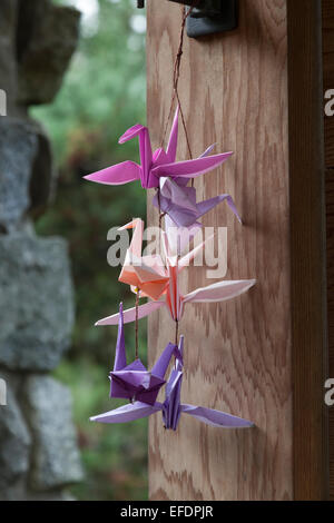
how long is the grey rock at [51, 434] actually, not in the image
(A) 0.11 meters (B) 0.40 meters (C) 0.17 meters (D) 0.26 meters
C
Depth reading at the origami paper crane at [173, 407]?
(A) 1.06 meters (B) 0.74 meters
A
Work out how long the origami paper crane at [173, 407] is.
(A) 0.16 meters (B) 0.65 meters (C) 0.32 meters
A
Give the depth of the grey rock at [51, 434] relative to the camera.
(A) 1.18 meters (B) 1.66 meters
B
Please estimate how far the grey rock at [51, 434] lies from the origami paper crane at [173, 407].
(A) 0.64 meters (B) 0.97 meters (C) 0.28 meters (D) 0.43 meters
A
